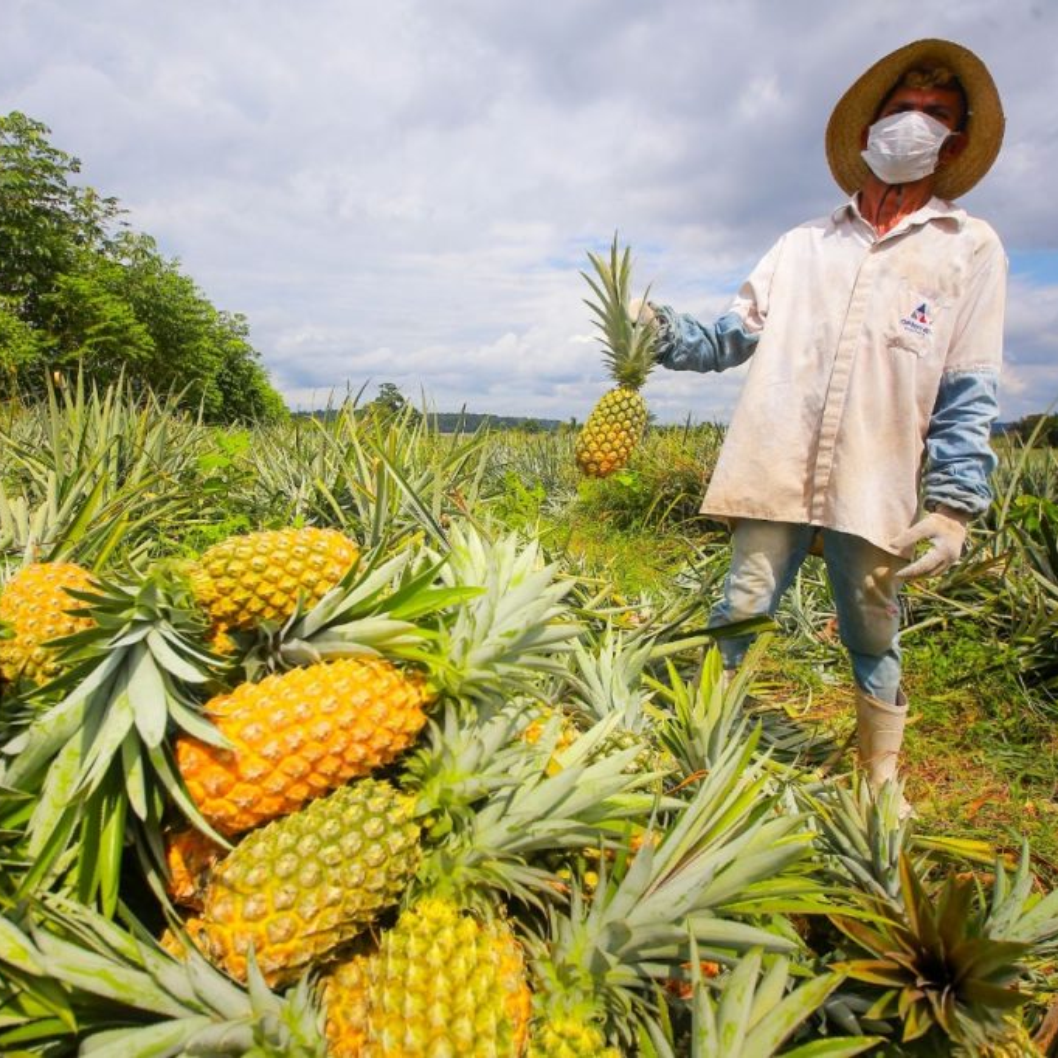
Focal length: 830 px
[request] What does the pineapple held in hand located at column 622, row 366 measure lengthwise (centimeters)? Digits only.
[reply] 47.0
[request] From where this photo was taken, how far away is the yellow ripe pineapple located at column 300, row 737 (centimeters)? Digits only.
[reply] 66.2
